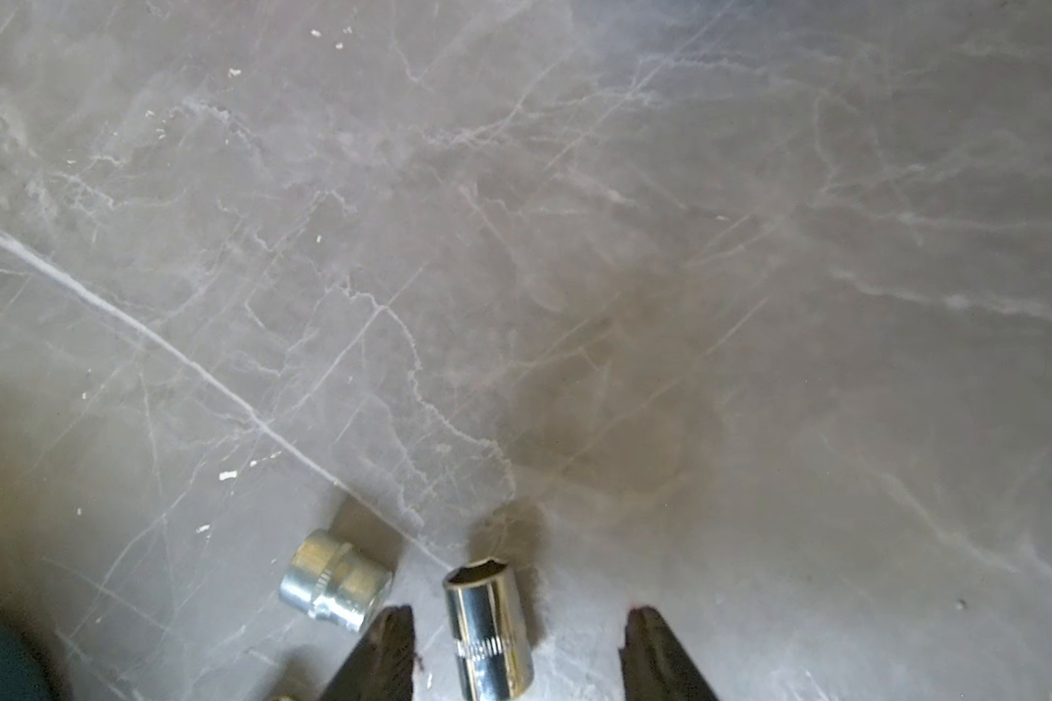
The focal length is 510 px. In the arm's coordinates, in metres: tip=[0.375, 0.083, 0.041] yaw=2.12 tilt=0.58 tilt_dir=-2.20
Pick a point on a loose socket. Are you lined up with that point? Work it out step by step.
Loose socket: pixel (487, 666)
Where the gripper would land: (535, 570)
Gap right in the image ≈ -0.009 m
Gap up in the image ≈ -0.017 m
Image right, in the arm's axes = (cos(yaw), sin(yaw)) = (cos(2.12), sin(2.12)) = (-0.522, 0.853)
Image up, in the arm's axes = (-sin(yaw), cos(yaw)) = (-0.853, -0.522)
Move = gap right * image right + gap up * image up = -0.009 * (-0.522, 0.853) + (-0.017) * (-0.853, -0.522) = (0.019, 0.001) m
Goal = tip + move = (0.375, 0.083) + (0.019, 0.001) = (0.394, 0.084) m
Length of the move = sqrt(0.019^2 + 0.001^2) = 0.019 m
Lined up (within 0.02 m)? 0.019 < 0.02, so yes
